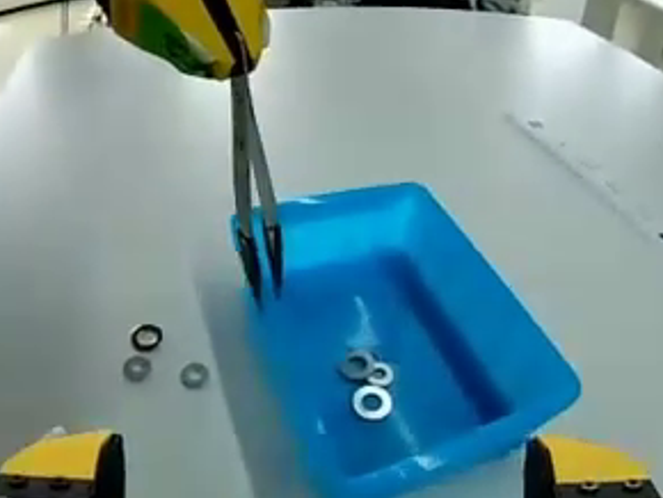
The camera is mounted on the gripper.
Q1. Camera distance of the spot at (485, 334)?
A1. 0.249 metres

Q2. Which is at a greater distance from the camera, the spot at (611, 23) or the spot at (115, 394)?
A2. the spot at (611, 23)

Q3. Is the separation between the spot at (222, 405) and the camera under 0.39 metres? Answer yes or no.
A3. yes

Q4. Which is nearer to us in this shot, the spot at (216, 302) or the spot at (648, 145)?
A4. the spot at (216, 302)

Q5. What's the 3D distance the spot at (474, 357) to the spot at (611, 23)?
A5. 3.334 metres

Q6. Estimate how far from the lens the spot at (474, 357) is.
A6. 0.255 metres

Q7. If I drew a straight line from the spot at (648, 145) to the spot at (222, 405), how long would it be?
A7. 0.574 metres

